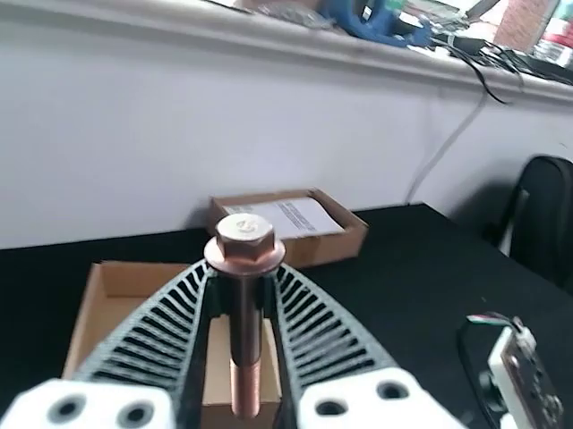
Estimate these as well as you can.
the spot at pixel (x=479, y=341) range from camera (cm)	52.8
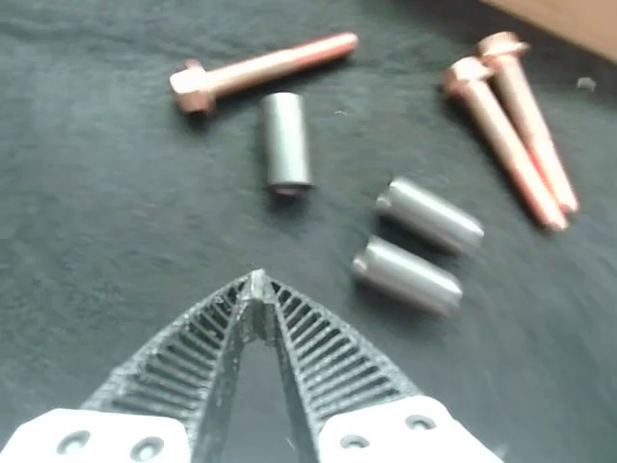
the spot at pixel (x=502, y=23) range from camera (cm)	19.2
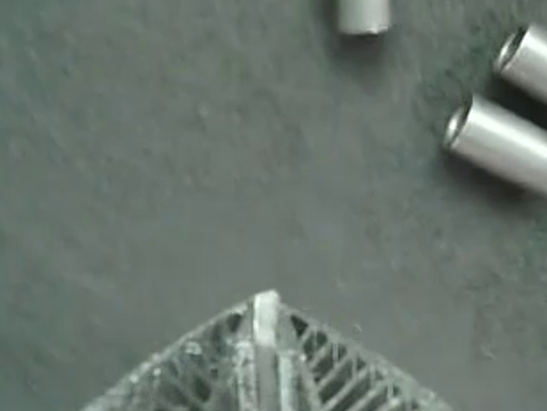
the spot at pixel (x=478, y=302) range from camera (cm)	23.3
